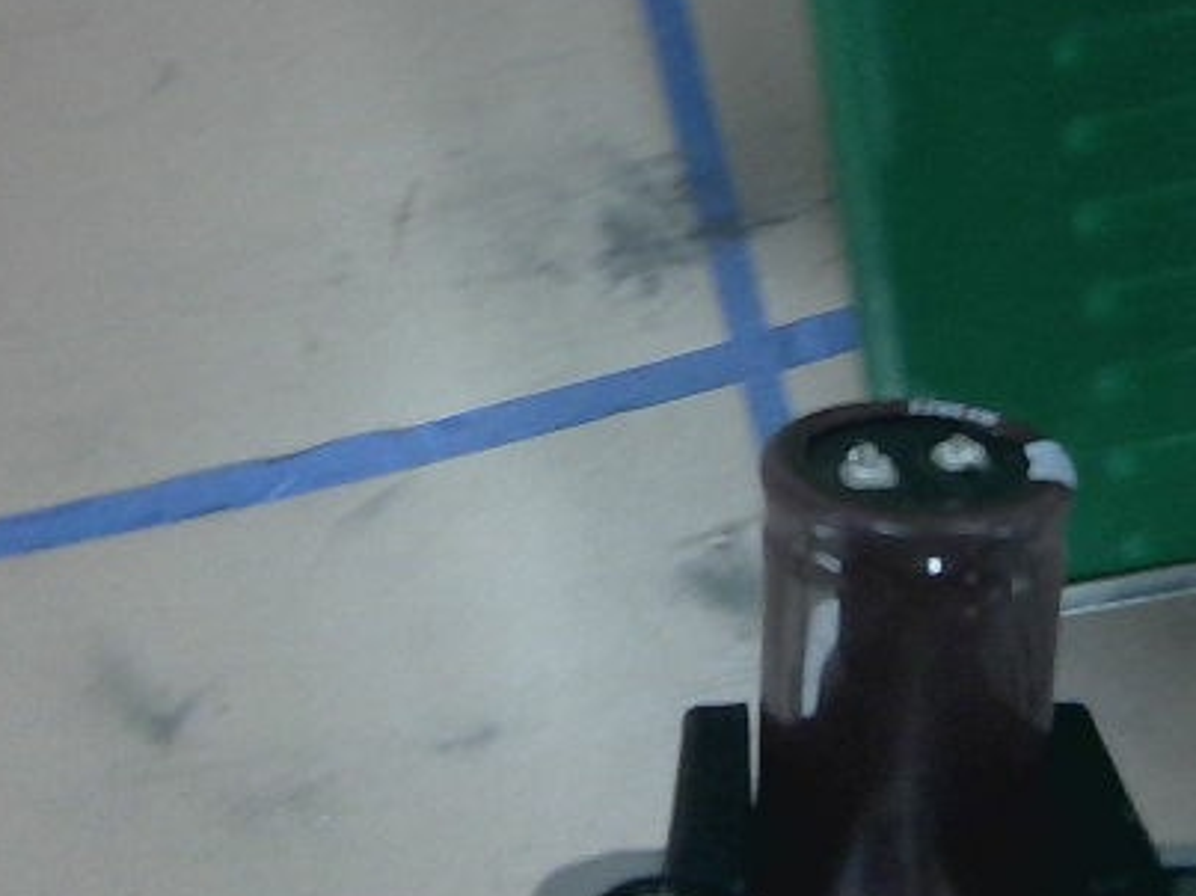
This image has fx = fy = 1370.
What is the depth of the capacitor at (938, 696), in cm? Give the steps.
Real span ≈ 2.9 cm
Edge pixels: (762, 693), (1047, 698)
Span in pixels = sqrt((1047 - 762)^2 + (698 - 693)^2) = 285 px
Distance from the camera = focal length * real span / span in pixels = 1370 * 2.9 / 285 = 13.9 cm
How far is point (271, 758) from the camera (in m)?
0.338
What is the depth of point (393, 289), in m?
0.317
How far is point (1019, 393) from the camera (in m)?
0.248
